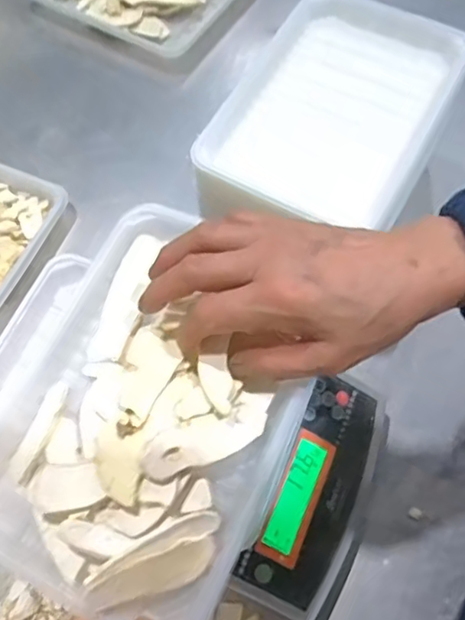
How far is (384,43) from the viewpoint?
1.781 feet

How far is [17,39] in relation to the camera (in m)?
0.732

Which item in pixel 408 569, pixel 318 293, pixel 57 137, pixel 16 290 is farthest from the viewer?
pixel 57 137

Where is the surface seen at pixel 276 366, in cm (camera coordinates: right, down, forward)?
(2.3, 3.0, 31.6)

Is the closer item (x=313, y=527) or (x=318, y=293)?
(x=318, y=293)

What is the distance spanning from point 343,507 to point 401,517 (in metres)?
0.058

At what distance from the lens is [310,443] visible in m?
0.468

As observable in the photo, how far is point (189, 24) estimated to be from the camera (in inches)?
28.99

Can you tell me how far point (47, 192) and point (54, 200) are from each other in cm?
1.1

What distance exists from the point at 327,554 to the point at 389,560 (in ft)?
0.190

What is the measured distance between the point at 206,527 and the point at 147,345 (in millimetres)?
111

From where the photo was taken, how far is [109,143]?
676 millimetres

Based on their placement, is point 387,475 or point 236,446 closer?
point 236,446

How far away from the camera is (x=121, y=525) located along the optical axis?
0.320 m

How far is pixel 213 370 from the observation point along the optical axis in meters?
0.337

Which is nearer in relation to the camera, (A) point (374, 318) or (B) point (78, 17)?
(A) point (374, 318)

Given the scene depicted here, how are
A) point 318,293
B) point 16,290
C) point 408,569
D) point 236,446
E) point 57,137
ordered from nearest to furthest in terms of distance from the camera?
point 318,293 → point 236,446 → point 408,569 → point 16,290 → point 57,137

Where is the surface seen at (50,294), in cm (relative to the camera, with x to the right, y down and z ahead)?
(-15.0, -1.3, 47.8)

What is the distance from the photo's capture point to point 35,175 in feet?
2.097

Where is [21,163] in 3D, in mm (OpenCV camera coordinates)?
(-235, -162, 644)

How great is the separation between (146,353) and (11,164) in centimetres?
39.4

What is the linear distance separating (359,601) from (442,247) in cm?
30.7

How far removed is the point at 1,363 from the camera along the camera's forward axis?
450mm
